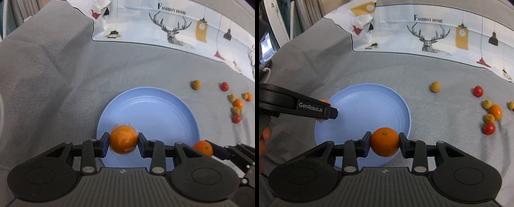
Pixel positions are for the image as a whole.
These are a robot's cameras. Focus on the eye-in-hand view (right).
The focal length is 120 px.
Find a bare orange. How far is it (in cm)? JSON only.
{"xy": [385, 142], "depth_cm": 11.9}
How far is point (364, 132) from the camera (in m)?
0.229
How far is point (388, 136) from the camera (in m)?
0.123
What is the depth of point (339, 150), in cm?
8.6
